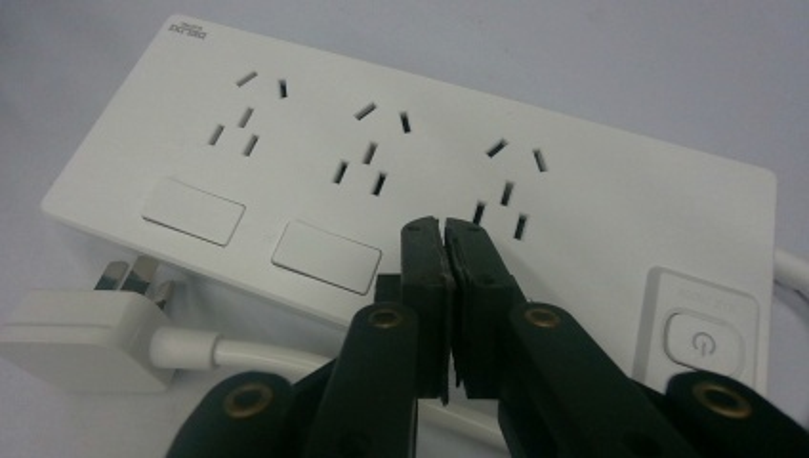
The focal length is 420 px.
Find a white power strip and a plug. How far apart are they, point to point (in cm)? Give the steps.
White power strip: pixel (271, 147), depth ≈ 13.2 cm
Plug: pixel (77, 334), depth ≈ 10.2 cm
Offset across the image ≈ 6.5 cm
Depth offset = 13.2 - 10.2 = 3.0 cm
Total distance = sqrt(offset across the image^2 + depth offset^2) = sqrt(6.5^2 + 3.0^2) = 7.2 cm
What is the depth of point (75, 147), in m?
0.16
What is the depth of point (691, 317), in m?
0.11
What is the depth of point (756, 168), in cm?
12.4
